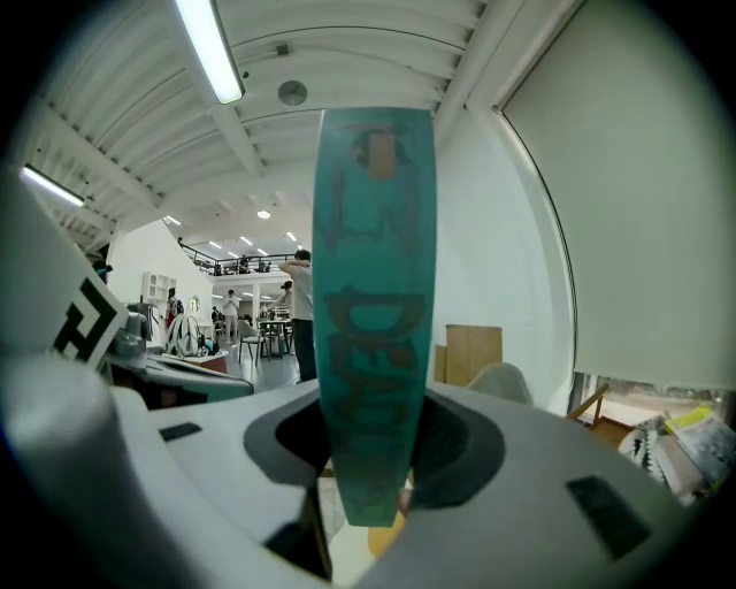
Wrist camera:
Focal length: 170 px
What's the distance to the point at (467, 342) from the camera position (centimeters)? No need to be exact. 121 centimeters.
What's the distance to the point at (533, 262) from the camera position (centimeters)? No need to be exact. 68 centimeters.
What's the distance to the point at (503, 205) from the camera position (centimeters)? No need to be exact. 83 centimeters.
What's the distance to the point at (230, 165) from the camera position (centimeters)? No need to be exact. 142 centimeters.
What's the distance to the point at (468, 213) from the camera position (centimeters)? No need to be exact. 117 centimeters.
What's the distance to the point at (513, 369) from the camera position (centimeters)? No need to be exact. 78 centimeters.
